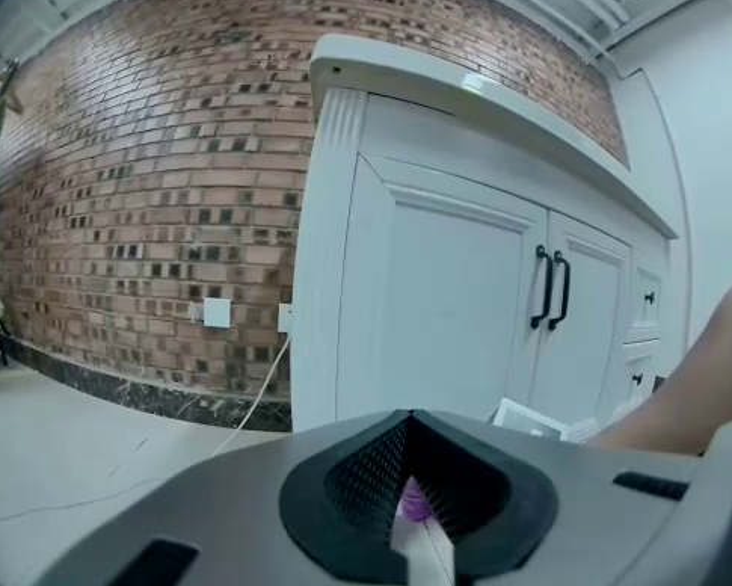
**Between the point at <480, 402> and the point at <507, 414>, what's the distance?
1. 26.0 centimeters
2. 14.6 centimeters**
2

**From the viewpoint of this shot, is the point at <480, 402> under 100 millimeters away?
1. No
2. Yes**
1

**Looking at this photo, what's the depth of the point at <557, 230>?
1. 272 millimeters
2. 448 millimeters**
1

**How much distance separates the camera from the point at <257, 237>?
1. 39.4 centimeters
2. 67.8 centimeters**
2

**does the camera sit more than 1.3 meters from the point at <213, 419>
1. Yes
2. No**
2

